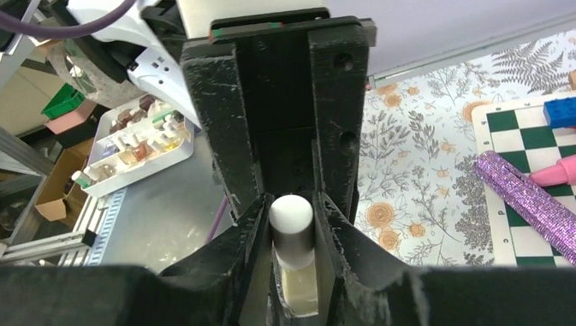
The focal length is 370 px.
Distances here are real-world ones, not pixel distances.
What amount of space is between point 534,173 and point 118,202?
0.76m

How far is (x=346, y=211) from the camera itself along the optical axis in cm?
15.4

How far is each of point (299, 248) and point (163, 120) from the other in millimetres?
803

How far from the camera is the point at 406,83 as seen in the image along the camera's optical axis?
65.3cm

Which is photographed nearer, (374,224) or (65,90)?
(374,224)

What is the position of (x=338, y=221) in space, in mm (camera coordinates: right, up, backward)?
(15, -17, -108)

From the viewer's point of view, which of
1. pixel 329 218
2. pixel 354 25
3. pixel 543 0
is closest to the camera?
pixel 329 218

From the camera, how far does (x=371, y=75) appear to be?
2.416 ft

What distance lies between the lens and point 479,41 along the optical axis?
2.138 feet

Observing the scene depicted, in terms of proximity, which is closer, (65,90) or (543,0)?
(543,0)

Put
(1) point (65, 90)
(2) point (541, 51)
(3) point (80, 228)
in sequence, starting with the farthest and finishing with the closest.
(1) point (65, 90) > (3) point (80, 228) > (2) point (541, 51)

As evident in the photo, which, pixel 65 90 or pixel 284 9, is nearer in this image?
pixel 284 9

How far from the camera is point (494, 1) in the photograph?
0.63 meters

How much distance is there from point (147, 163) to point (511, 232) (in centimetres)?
66.1

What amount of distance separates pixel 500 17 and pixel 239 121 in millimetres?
698

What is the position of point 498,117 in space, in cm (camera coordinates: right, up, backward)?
(30.8, 6.6, -53.2)

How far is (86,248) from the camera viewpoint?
29.63 inches

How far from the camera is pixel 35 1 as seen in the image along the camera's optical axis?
560mm

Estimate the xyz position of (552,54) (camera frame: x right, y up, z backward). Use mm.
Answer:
(410, 168, -557)

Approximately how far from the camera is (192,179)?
74.2cm

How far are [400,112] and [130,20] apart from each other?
1.437 ft

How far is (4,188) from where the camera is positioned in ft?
8.04

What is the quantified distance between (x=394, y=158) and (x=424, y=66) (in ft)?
0.72
